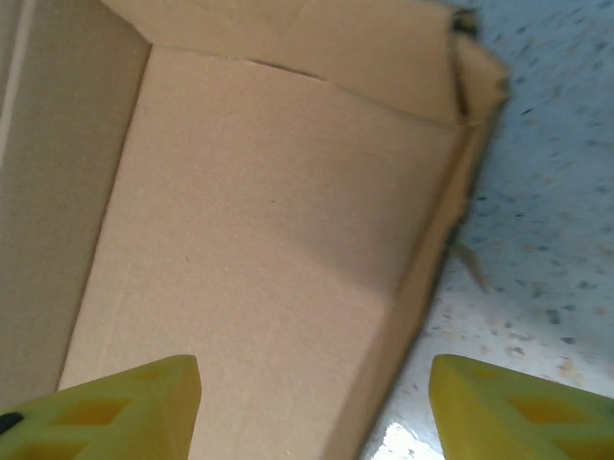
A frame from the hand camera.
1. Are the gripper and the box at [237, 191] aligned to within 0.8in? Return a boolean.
false
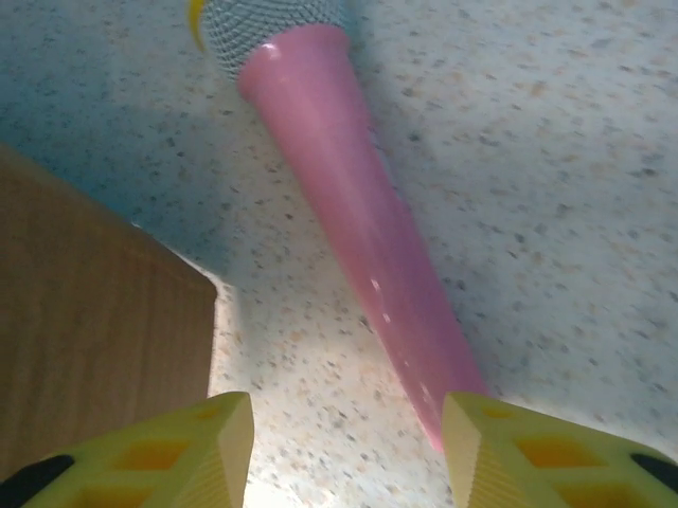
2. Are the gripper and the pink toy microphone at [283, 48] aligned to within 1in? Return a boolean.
false
